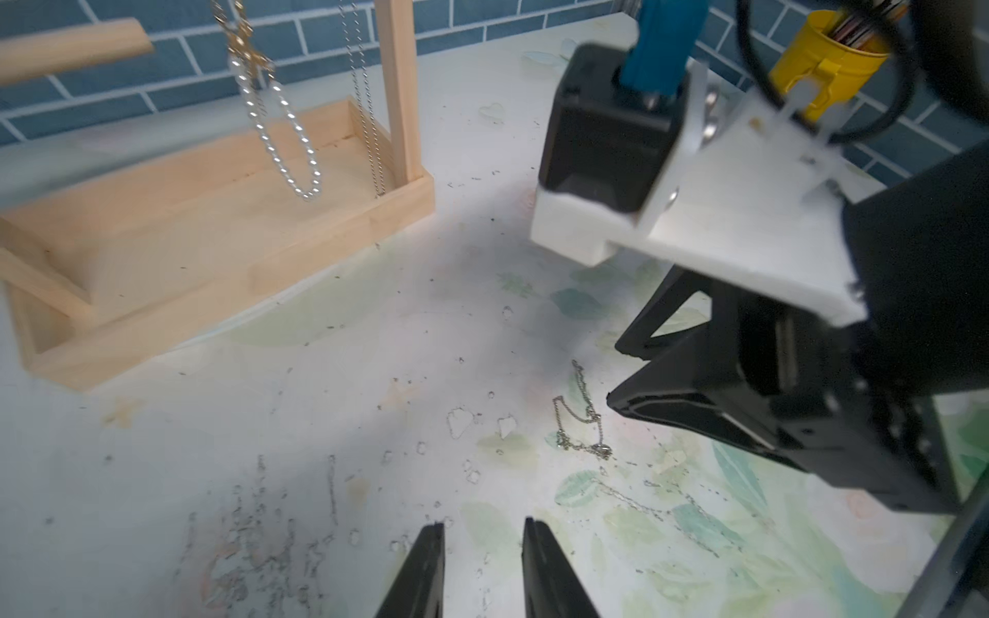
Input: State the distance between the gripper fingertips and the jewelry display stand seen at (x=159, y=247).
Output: about 0.358 meters
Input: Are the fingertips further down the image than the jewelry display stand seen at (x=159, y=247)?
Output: yes
